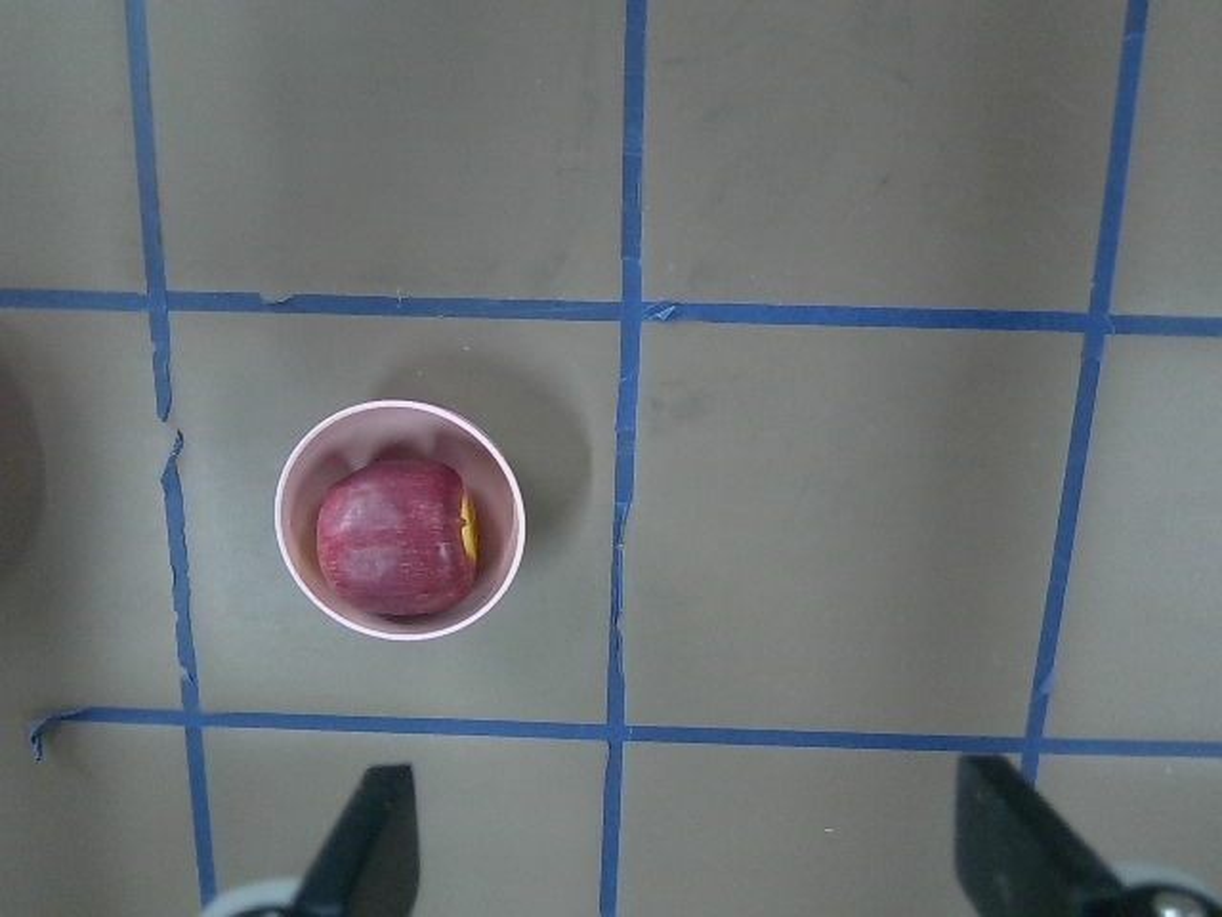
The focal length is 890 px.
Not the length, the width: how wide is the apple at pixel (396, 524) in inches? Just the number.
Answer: 2.8
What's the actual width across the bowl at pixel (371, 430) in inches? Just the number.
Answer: 4.6
